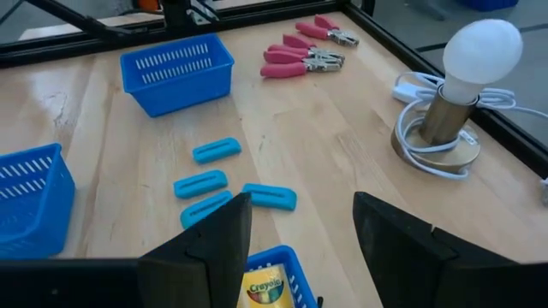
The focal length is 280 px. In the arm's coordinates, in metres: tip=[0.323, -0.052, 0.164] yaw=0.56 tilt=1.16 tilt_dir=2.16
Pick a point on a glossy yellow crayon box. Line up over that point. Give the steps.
Glossy yellow crayon box: pixel (265, 286)
Going straight down, the gripper lands at: (303, 296)
Offset right in the picture ~ -0.026 m
Offset up in the picture ~ 0.011 m
Picture right, in the arm's axes = (cos(yaw), sin(yaw)) = (cos(0.56), sin(0.56)) = (0.847, 0.531)
Picture up, in the arm's axes = (-sin(yaw), cos(yaw)) = (-0.531, 0.847)
Move = offset right * picture right + offset up * picture up = -0.026 * (0.847, 0.531) + 0.011 * (-0.531, 0.847) = (-0.028, -0.004) m
Target = tip + move = (0.323, -0.052) + (-0.028, -0.004) = (0.295, -0.056) m
Distance to move = sqrt((-0.028)**2 + (-0.004)**2) = 0.028 m
Lined up before moving (within 0.02 m)? 0.028 >= 0.02, so no
